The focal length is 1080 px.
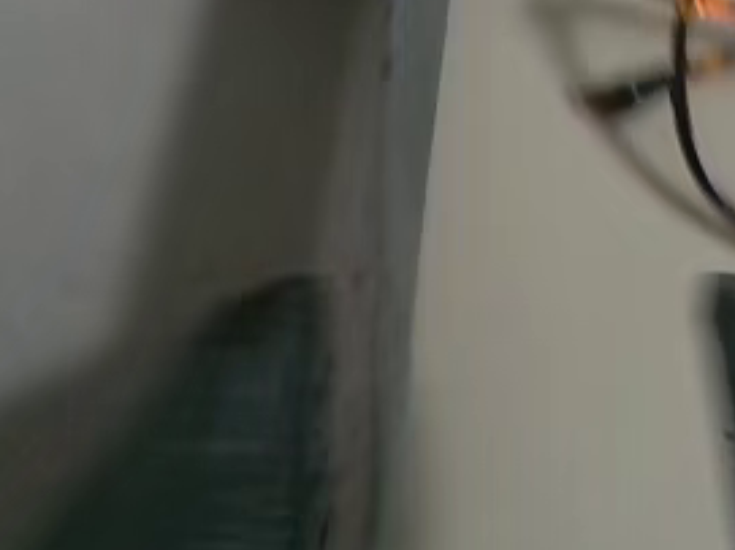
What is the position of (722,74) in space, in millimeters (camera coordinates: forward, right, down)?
(161, 55, -31)

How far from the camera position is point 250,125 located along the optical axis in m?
0.14

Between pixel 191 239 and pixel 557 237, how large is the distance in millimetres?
48

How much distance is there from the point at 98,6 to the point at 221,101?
0.02 m

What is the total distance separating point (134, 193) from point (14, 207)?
0.044 feet

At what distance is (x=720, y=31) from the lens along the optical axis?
16.5cm

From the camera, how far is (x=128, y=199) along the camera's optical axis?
126 millimetres

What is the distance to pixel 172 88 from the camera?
0.447 ft

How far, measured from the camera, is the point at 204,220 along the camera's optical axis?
0.418ft

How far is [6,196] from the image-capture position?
0.12 m

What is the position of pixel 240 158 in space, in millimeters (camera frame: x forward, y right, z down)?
(133, -16, -15)

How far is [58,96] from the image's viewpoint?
0.13 metres

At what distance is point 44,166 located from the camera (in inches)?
4.96

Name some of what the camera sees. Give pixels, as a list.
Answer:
- case wall (400,239)
